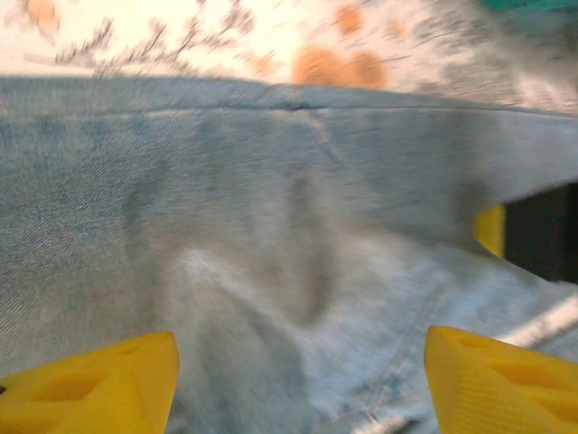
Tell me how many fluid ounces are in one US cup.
There are 8 US fluid ounces in one US cup.

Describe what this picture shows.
A close-up of rumpled light blue denim lying on a pale surface with orange and grey patterning, with yellow gripper fingers at the bottom corners and a black and yellow object at the right edge.

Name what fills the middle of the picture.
It is a piece of wrinkled blue denim.

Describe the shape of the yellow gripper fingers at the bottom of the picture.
Tapered with blunt ends

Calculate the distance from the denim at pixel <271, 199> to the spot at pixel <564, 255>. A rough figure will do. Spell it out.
one hundred seventy-three millimetres

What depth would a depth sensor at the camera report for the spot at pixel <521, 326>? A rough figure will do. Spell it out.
three hundred three millimetres

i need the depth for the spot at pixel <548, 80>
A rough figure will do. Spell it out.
three hundred sixty-one millimetres

